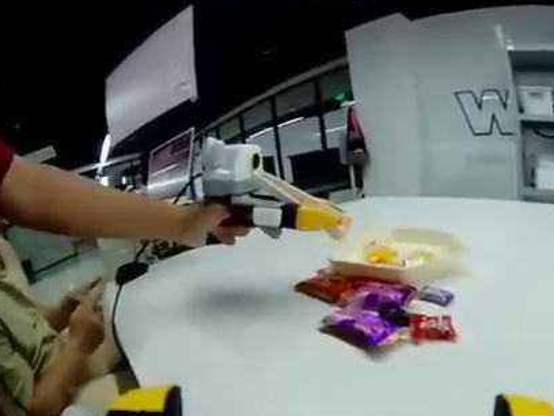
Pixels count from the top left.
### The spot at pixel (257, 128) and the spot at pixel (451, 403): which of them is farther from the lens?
The spot at pixel (257, 128)

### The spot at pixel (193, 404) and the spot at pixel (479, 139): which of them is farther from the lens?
The spot at pixel (479, 139)

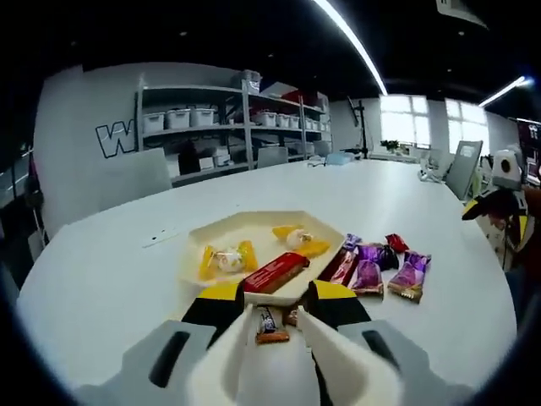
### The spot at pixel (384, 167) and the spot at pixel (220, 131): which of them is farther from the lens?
The spot at pixel (220, 131)

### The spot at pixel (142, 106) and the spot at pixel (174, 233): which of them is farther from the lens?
The spot at pixel (142, 106)

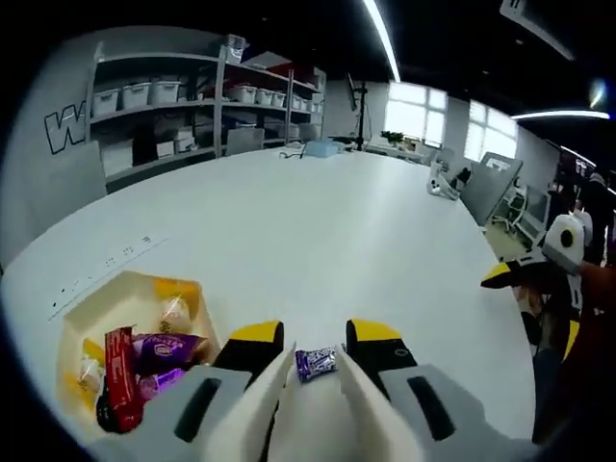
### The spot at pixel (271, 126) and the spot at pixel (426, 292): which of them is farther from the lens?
The spot at pixel (271, 126)

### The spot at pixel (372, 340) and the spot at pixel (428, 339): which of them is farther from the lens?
The spot at pixel (428, 339)

